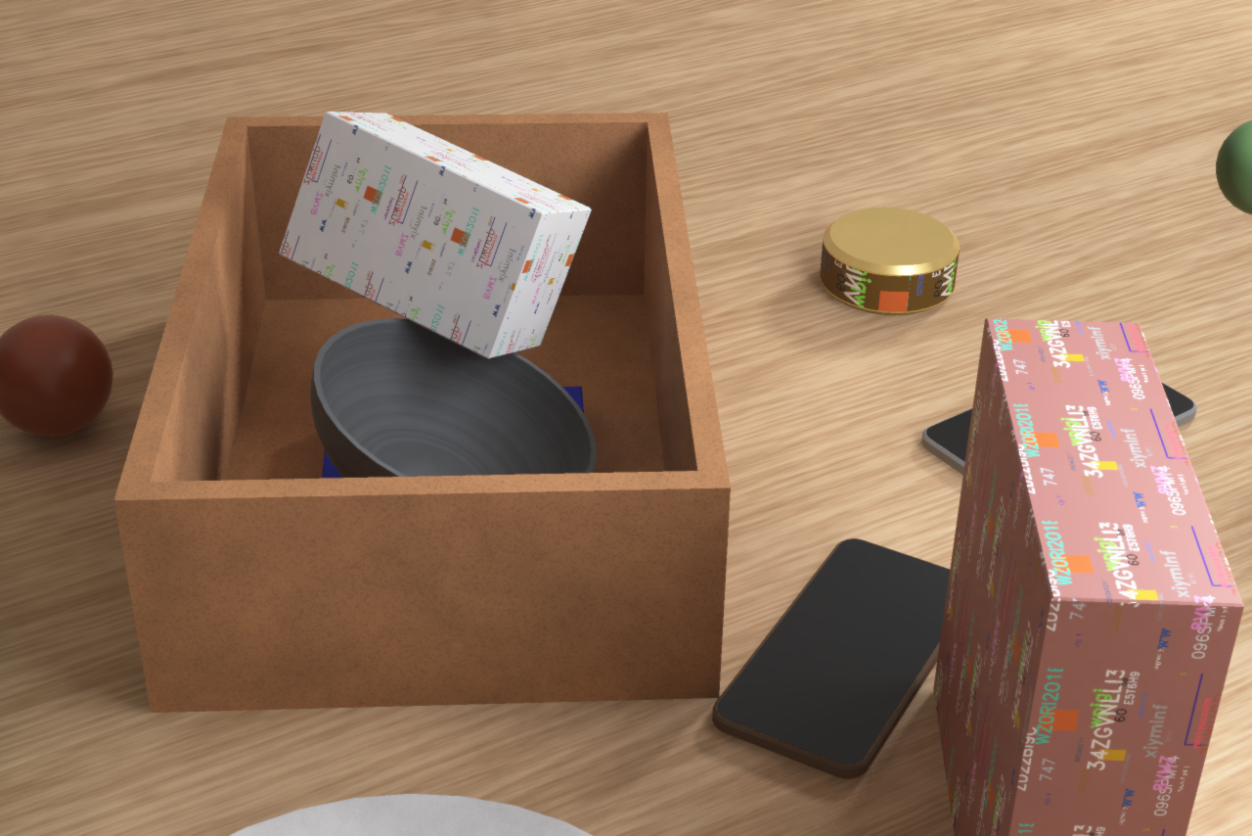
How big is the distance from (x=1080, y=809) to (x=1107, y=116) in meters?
0.851

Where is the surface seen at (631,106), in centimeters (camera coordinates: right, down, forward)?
(0.4, -23.5, 140.5)

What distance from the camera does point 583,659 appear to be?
0.845 meters

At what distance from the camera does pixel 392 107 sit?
139.8 cm

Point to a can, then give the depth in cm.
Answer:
(889,260), 113.8 cm

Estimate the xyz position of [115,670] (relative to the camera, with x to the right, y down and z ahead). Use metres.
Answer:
(-0.239, 0.118, 0.873)

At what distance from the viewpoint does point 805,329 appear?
113.8cm

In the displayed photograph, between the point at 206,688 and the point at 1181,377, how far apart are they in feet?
1.949

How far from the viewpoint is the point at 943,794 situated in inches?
32.01

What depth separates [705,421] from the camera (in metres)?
0.838

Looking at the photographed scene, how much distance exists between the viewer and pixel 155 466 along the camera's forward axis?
0.805 meters

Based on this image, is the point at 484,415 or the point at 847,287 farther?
the point at 847,287

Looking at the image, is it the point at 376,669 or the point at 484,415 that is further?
the point at 484,415

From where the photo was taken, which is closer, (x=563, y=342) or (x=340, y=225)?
(x=340, y=225)

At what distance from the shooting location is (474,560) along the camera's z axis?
0.810 m

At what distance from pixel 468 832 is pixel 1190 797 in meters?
0.291

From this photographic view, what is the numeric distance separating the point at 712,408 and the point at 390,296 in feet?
0.656

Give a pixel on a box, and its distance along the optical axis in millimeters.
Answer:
[1079,595], 609 millimeters

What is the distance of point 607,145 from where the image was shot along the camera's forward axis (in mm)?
1106
